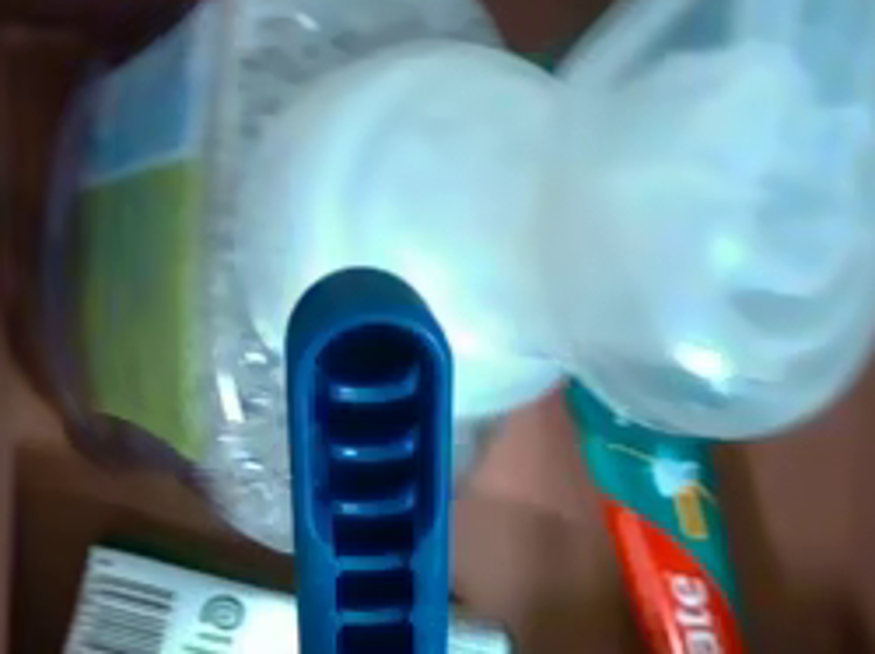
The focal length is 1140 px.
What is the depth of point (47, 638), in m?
0.240
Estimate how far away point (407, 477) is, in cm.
7.6
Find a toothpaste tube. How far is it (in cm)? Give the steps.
Position in the image: (645, 466)
Edges: (648, 648), (738, 621)
Apparent size = sqrt((738 - 648)^2 + (648 - 621)^2) = 94 px
True size: about 2.0 cm
Distance from the camera = focal length * true size / apparent size = 1140 * 2.0 / 94 = 24.3 cm
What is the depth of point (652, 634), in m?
0.245
